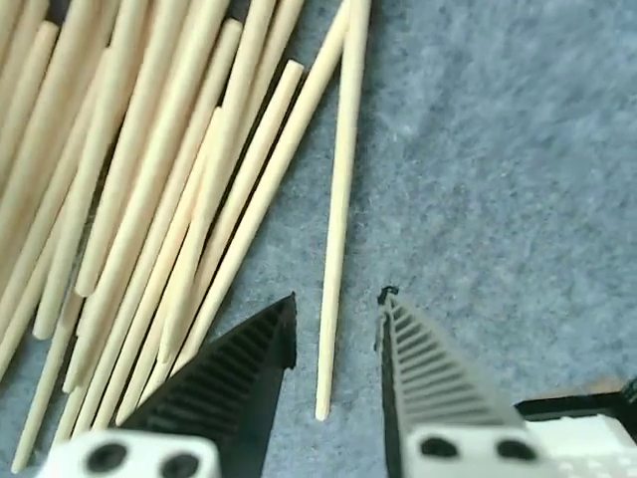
- What's the camera's distance to the spot at pixel 129,243?
Options: 6 inches | 3 inches
- 6 inches
- Which sits closer to the camera, the spot at pixel 175,244 or the spot at pixel 601,70, in this frame?
Options: the spot at pixel 601,70 | the spot at pixel 175,244
- the spot at pixel 601,70
- depth from camera for the spot at pixel 460,199
Options: 6 inches | 4 inches
- 6 inches
- From where this photo was taken, how far away is the spot at pixel 479,18?
Options: 5 inches | 2 inches
- 5 inches
- What's the depth to the spot at pixel 102,194?
Options: 6 inches | 18 inches | 10 inches
- 6 inches
- How far off is the spot at pixel 40,96 from whoever took this picture?
Options: 1 inch | 5 inches | 3 inches | 2 inches
- 5 inches
- Please compute the straight-line distance between the spot at pixel 460,199 and the spot at pixel 601,70. (Unit: inches) Round it.
- 2 inches
- How distant is the spot at pixel 479,18 from the spot at pixel 40,96?
Options: 5 inches | 15 inches | 26 inches | 8 inches
- 5 inches
